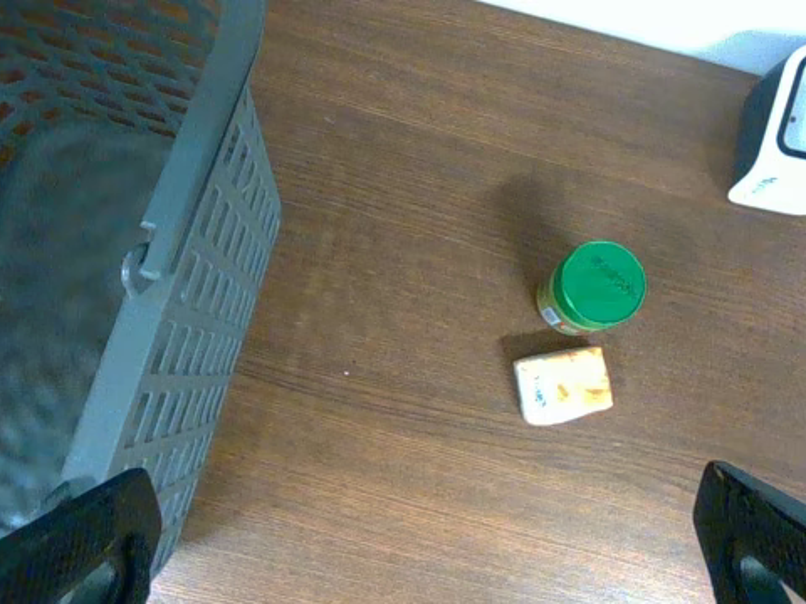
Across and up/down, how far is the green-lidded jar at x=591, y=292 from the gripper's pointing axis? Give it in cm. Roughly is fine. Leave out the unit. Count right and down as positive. 12, 11
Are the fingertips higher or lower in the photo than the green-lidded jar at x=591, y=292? lower
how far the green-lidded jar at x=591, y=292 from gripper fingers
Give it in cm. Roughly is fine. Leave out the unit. 35
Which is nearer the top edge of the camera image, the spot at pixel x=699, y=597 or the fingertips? the fingertips
